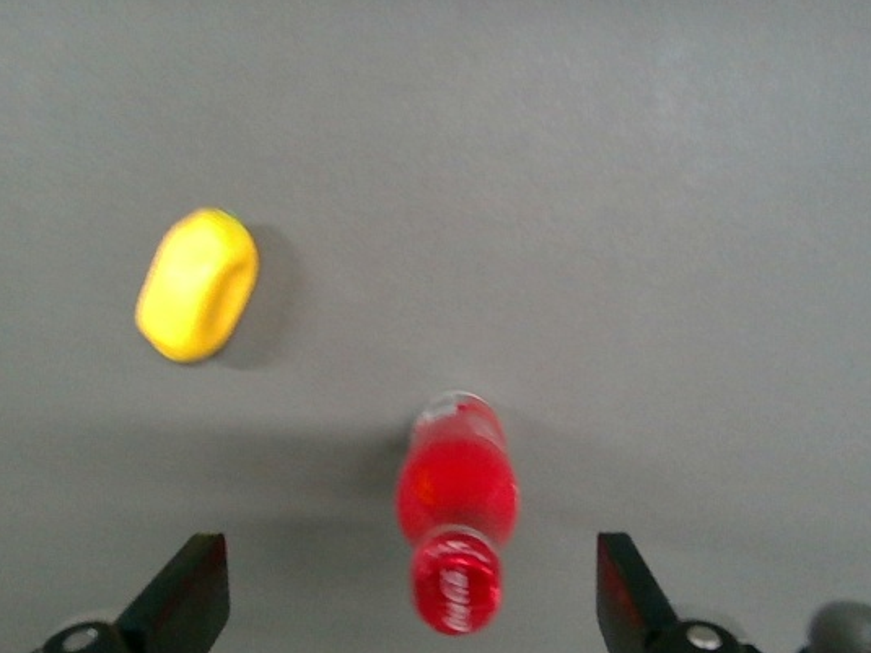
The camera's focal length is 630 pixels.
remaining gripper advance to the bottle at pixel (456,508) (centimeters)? About 5.7 centimeters.
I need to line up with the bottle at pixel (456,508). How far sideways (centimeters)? Right: 1.4 centimeters.
